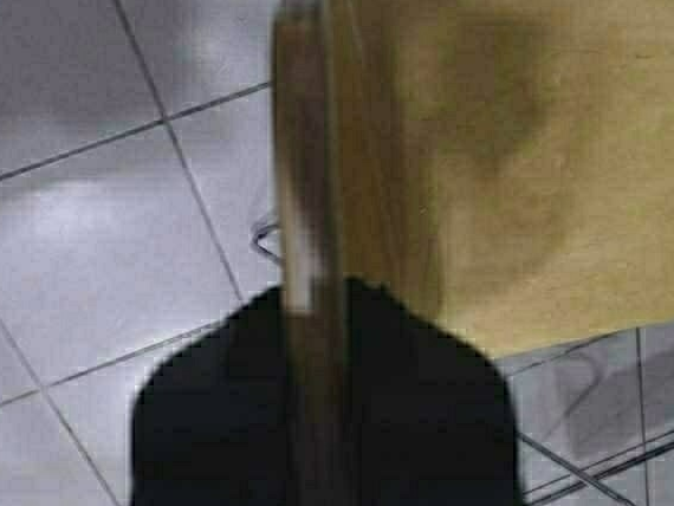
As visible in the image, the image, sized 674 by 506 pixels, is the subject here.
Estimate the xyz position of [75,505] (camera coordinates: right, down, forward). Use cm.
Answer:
(-36.4, 35.1, 109.2)

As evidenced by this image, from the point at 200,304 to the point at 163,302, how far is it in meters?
0.045

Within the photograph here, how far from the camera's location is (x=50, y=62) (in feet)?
2.678

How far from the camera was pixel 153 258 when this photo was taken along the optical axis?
94.6 cm

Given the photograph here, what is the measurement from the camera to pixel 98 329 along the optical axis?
3.190 ft

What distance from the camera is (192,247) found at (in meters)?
0.951

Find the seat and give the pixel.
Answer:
(556, 147)

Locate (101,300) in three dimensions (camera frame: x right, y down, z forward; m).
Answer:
(-0.285, 0.058, 0.956)

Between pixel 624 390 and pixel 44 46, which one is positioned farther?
pixel 624 390

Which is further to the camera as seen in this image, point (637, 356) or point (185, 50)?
point (637, 356)

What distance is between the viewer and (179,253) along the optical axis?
951mm

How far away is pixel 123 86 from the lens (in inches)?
33.27

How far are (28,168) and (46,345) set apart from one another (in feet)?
0.760

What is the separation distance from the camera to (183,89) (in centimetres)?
86.1

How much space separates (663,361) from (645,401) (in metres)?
0.077

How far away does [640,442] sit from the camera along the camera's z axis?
4.226ft

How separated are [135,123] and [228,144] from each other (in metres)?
0.105
